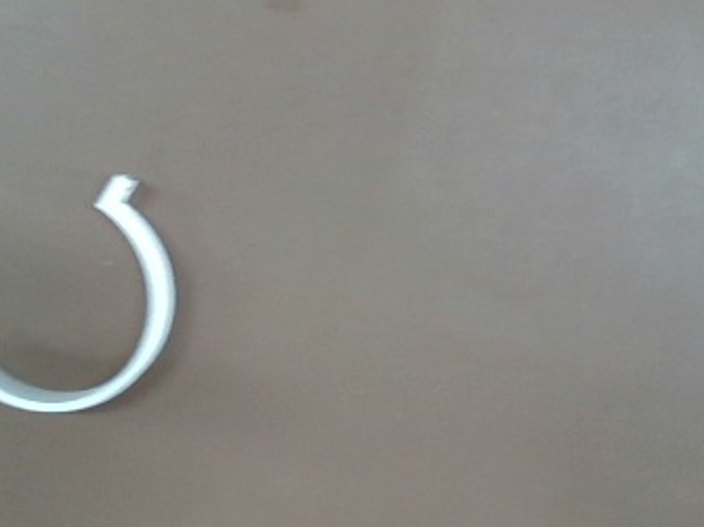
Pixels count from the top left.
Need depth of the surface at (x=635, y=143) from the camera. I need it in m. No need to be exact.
Depth: 0.55 m.

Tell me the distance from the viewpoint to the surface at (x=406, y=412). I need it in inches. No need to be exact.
Looks like 23 in.

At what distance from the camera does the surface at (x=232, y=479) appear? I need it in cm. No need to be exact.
Close to 58 cm.

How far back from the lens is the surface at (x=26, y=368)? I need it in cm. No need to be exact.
I'd say 57 cm.

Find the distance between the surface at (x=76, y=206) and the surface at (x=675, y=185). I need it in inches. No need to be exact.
The distance is about 16 in.

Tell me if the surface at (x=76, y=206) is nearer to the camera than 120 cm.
yep

